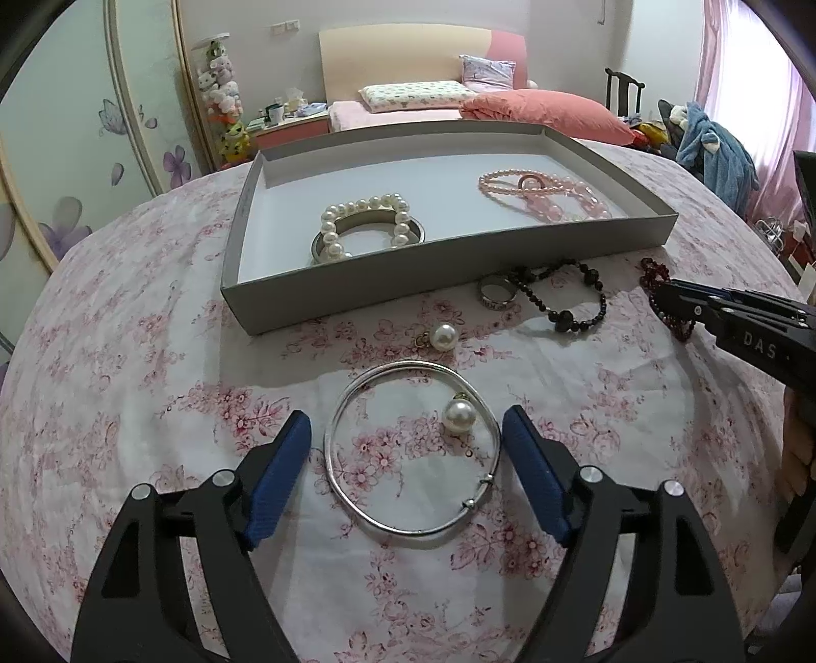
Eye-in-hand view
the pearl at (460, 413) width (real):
14 mm
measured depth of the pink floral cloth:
119 mm
